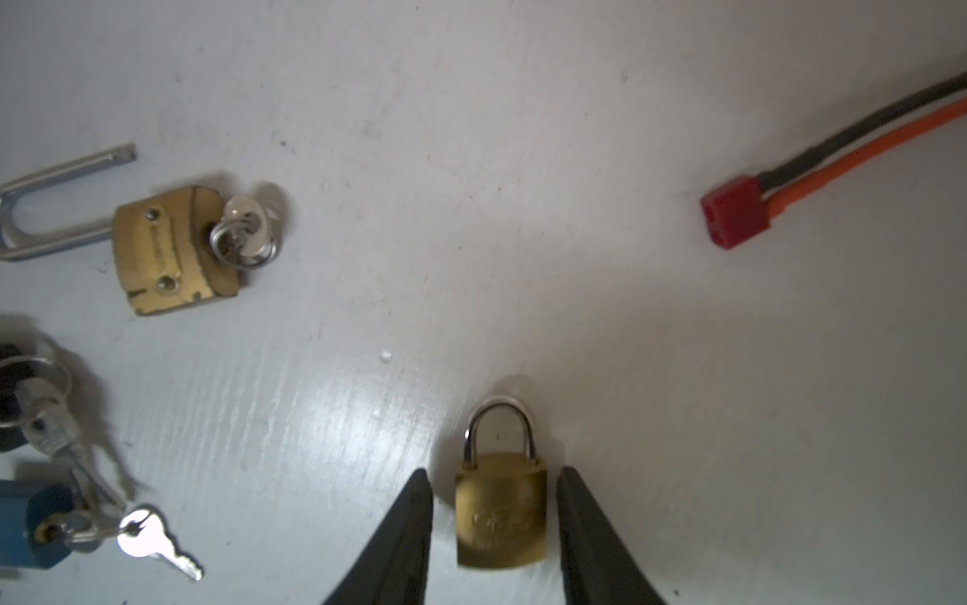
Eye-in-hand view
Imagine looking back at the camera from the far side of the scene. Would the key seen at (142,538) be on your right or left compared to the brass padlock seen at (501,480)?
Answer: Right.
From the camera's view, a person staring at the key seen at (142,538) hears 'look at the brass padlock'. Which way do they turn, left or right?
Answer: Right.
